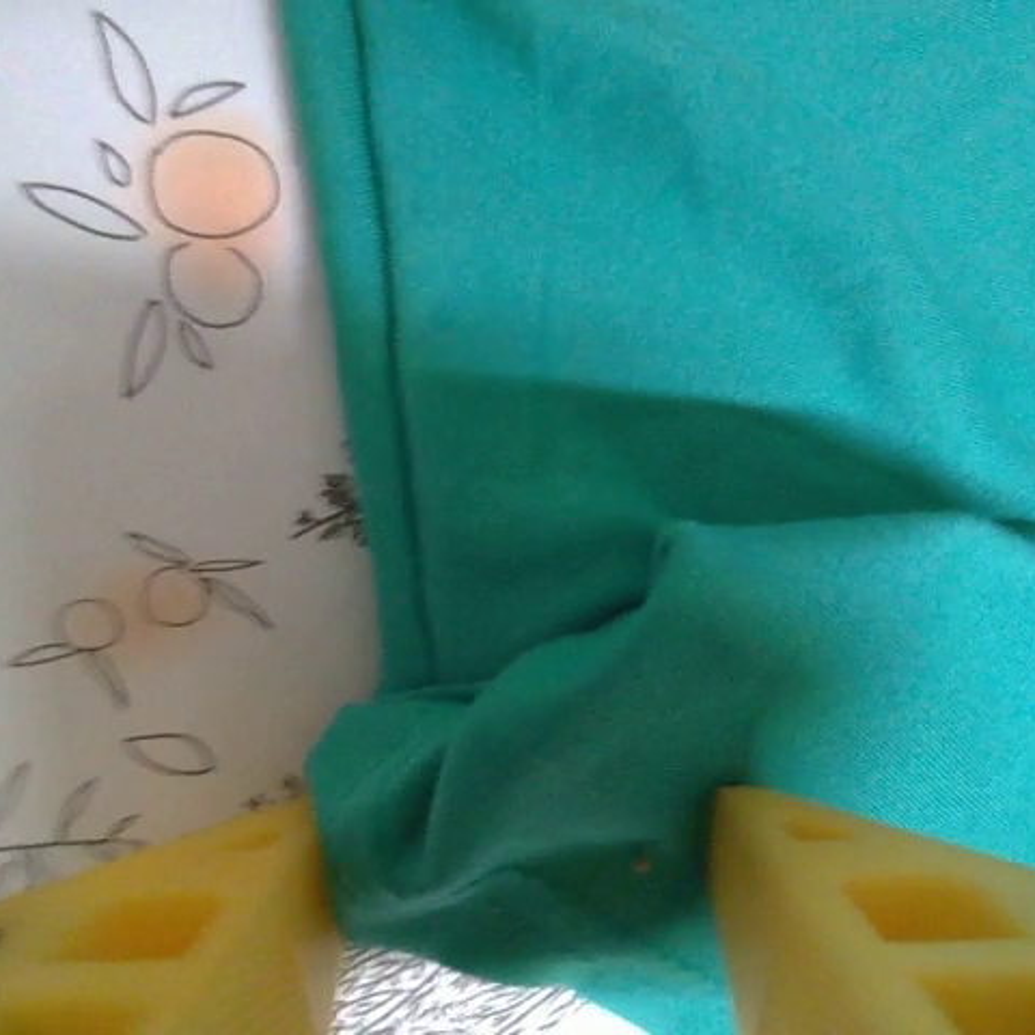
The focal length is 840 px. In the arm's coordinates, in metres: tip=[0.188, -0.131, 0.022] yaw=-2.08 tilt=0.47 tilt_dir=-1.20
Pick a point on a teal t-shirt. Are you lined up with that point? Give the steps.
Teal t-shirt: pixel (531, 755)
Going straight down, the gripper lands at: (532, 826)
Offset right in the picture ≈ -0.002 m
Offset up in the picture ≈ 0.012 m
Picture right, in the arm's axes = (cos(yaw), sin(yaw)) = (cos(-2.08), sin(-2.08)) = (-0.487, -0.873)
Picture up, in the arm's axes = (-sin(yaw), cos(yaw)) = (0.873, -0.487)
Move = offset right × picture right + offset up × picture up = -0.002 × (-0.487, -0.873) + 0.012 × (0.873, -0.487) = (0.011, -0.004) m
New position = tip + move = (0.188, -0.131) + (0.011, -0.004) = (0.199, -0.135) m
Distance to move = √(0.011² + (-0.004)²) = 0.012 m
Lined up (within 0.02 m)? 0.012 < 0.02, so yes
